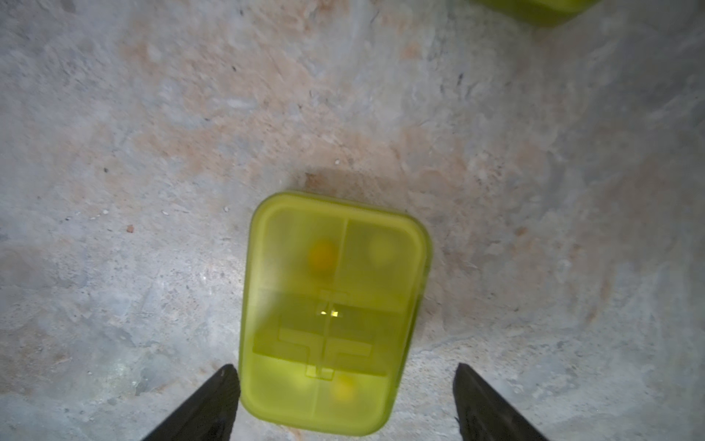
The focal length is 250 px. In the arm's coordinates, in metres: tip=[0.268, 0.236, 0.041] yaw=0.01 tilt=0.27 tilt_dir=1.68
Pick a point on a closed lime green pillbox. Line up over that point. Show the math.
Closed lime green pillbox: pixel (332, 313)
Where the gripper would land: (343, 359)
Offset right in the image ≈ -0.005 m
Offset up in the image ≈ 0.020 m
Image right, in the arm's axes = (cos(yaw), sin(yaw)) = (cos(0.01), sin(0.01)) = (1.000, 0.010)
Image up, in the arm's axes = (-sin(yaw), cos(yaw)) = (-0.010, 1.000)
Move = offset right * image right + offset up * image up = -0.005 * (1.000, 0.010) + 0.020 * (-0.010, 1.000) = (-0.005, 0.020) m
Goal = tip + move = (0.268, 0.236) + (-0.005, 0.020) = (0.263, 0.256) m
Distance to move = sqrt((-0.005)^2 + 0.020^2) = 0.021 m
Lined up before moving (within 0.02 m)? 0.021 >= 0.02, so no
